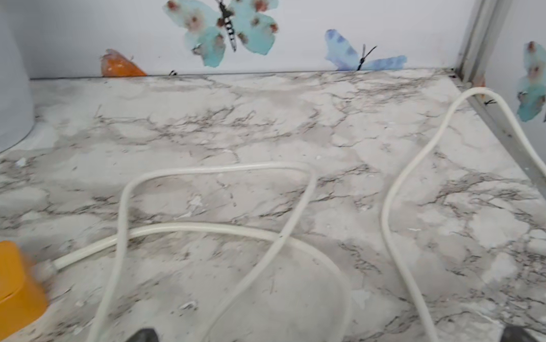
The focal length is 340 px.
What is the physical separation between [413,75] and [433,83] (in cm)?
3.2

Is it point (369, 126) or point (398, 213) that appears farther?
point (369, 126)

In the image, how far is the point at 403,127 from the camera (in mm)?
394

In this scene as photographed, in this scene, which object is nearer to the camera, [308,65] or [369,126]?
[369,126]

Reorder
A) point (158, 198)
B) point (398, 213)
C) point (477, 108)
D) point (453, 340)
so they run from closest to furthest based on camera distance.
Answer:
point (453, 340)
point (398, 213)
point (158, 198)
point (477, 108)

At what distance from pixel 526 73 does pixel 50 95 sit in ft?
1.954

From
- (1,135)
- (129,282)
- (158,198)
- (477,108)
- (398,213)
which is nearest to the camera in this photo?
(129,282)

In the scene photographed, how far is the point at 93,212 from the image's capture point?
0.320 m

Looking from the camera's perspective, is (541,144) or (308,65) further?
(308,65)

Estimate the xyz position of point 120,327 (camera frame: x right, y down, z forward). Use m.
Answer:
(-0.100, 0.098, 0.253)

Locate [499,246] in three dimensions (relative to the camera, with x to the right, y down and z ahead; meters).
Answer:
(0.199, 0.062, 0.278)

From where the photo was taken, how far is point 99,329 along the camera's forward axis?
0.250 meters

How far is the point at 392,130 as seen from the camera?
39.0 centimetres

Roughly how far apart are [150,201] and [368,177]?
0.207 m

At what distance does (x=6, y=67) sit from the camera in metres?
0.341

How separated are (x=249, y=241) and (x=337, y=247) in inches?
2.87

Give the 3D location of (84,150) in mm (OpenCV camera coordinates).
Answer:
(-186, -21, 375)

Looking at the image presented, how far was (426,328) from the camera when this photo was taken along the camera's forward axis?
8.83 inches

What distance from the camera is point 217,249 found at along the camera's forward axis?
28.9 centimetres

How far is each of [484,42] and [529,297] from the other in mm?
359

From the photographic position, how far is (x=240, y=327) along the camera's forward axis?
24.6cm

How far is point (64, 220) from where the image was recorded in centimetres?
31.7

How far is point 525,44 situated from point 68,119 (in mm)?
563
